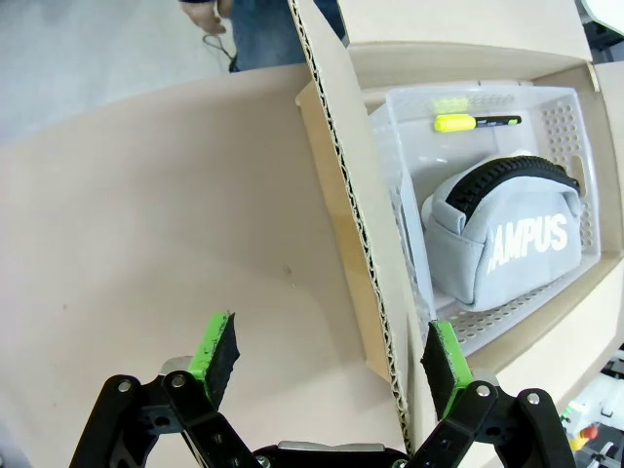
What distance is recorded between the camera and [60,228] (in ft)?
0.763

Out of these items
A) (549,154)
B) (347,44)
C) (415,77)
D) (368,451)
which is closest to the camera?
(368,451)

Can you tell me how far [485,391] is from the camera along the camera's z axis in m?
0.091

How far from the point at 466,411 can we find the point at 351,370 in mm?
248

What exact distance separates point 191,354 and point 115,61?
25.4cm

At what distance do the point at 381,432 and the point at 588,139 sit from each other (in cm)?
42.7

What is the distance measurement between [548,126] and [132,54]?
477 mm

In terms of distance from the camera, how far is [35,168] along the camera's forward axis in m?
0.222

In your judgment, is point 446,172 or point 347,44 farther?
point 446,172

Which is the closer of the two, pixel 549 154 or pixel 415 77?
pixel 415 77

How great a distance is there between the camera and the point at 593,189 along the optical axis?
1.106 feet

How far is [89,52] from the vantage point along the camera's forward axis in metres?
0.228

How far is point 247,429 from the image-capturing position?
0.949ft

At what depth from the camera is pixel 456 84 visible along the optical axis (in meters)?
0.331

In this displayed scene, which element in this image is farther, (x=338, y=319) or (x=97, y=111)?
(x=338, y=319)

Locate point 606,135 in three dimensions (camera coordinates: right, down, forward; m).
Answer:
(0.356, -0.126, 0.307)

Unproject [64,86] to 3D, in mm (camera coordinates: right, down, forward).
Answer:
(-207, -128, 224)

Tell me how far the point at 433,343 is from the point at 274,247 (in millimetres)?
184

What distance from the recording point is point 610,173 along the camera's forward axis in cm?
31.9

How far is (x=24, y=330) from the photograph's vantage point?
22.2cm

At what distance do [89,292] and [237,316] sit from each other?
4.94 inches

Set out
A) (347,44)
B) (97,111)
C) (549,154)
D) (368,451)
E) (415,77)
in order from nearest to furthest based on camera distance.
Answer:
1. (368,451)
2. (347,44)
3. (97,111)
4. (415,77)
5. (549,154)

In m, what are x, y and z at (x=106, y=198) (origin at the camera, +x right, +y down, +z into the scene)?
(-0.161, -0.032, 0.245)
